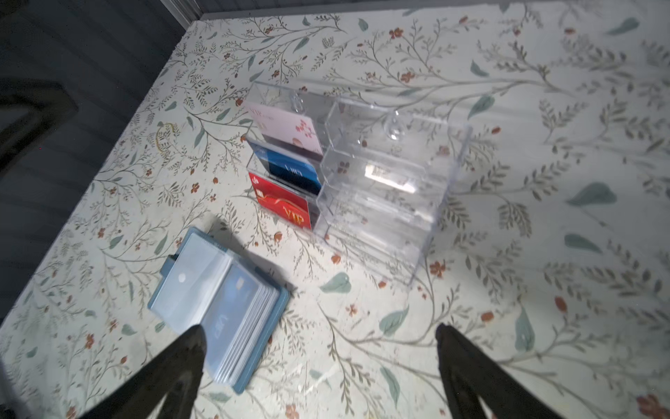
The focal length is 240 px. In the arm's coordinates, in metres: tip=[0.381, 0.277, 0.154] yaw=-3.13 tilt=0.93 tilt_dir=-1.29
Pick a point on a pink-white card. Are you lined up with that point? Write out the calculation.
Pink-white card: at (284, 125)
Where the gripper would land if it went straight down: (371, 324)
Error right in the image ≈ -0.054 m
Error up in the image ≈ 0.160 m
Image right, in the arm's axes = (cos(yaw), sin(yaw)) = (cos(-3.13), sin(-3.13)) = (-1.000, -0.012)
Image up, in the arm's axes = (-sin(yaw), cos(yaw)) = (0.012, -1.000)
Move = error right × image right + error up × image up = -0.054 × (-1.000, -0.012) + 0.160 × (0.012, -1.000) = (0.056, -0.159) m
New position = tip + move = (0.381, 0.277) + (0.056, -0.159) = (0.437, 0.118) m
Distance to move = √(0.056² + (-0.159)²) = 0.169 m
Lined up (within 0.02 m)? 0.169 ≥ 0.02, so no
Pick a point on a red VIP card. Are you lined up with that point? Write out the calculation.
Red VIP card: at (289, 205)
Where the gripper would land if it went straight down: (371, 324)
Error right in the image ≈ -0.074 m
Error up in the image ≈ 0.109 m
Image right, in the arm's axes = (cos(yaw), sin(yaw)) = (cos(-3.13), sin(-3.13)) = (-1.000, -0.012)
Image up, in the arm's axes = (-sin(yaw), cos(yaw)) = (0.012, -1.000)
Move = error right × image right + error up × image up = -0.074 × (-1.000, -0.012) + 0.109 × (0.012, -1.000) = (0.075, -0.108) m
New position = tip + move = (0.381, 0.277) + (0.075, -0.108) = (0.456, 0.169) m
Distance to move = √(0.075² + (-0.108)²) = 0.131 m
Lined up (within 0.02 m)? 0.131 ≥ 0.02, so no
